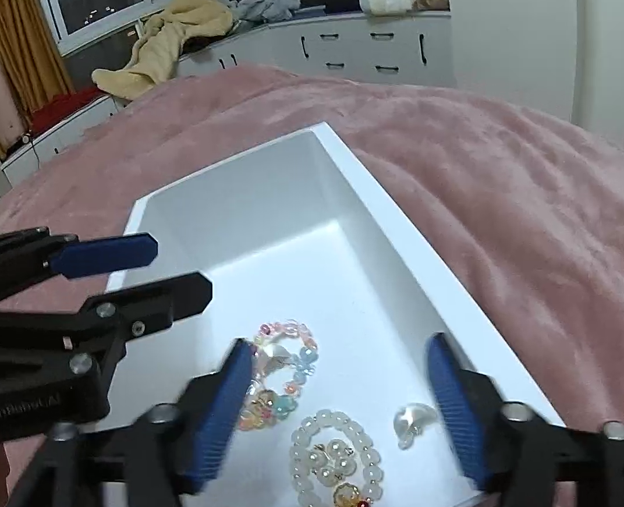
Is the spot at (x=215, y=297) nearer the camera than the spot at (x=555, y=307) is? True or false?
=> False
What depth does the camera see the spot at (x=259, y=401) at? In millimeters, please. No need to be exact. Reply in plain English.
=> The camera is separated from the spot at (x=259, y=401) by 224mm.
Would the spot at (x=363, y=381) be more than 90mm from the camera in this shot? True or false?
=> True
is the spot at (x=534, y=294) nearer to camera compared to the spot at (x=380, y=138)
True or false?
=> True
How far apart, point to point, are the spot at (x=380, y=138) and the spot at (x=534, y=294)? In millimeters, please. No need to be exact. Reply in plain English.
=> Between the spot at (x=380, y=138) and the spot at (x=534, y=294), the distance is 274mm.
distance camera the spot at (x=307, y=50)
In millimeters, please. No need to be exact. Reply in plain English.
=> The range from the camera to the spot at (x=307, y=50) is 1793mm.
how far apart the spot at (x=259, y=401) and the spot at (x=307, y=50)
In millimeters, please. No need to be exact. Reply in plain English.
=> As the crow flies, the spot at (x=259, y=401) to the spot at (x=307, y=50) is 2001mm.
